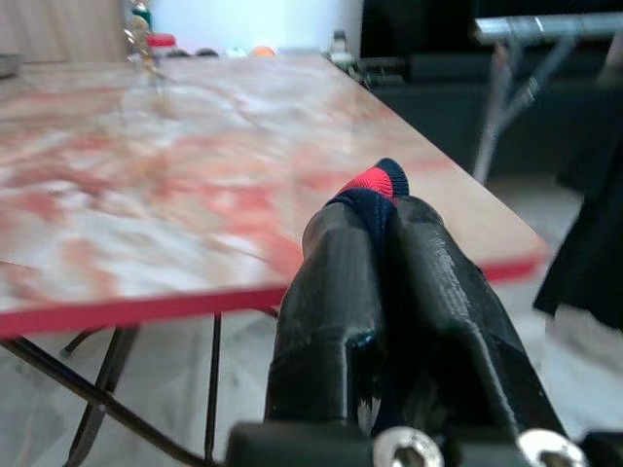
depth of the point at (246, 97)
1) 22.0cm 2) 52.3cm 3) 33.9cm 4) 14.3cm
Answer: 2
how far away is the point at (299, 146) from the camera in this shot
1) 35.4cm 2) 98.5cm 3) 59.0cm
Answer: 1
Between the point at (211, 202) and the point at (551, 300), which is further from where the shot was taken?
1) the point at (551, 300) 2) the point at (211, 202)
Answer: 1
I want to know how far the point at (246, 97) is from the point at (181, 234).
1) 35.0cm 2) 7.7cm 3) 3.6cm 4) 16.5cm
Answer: 1
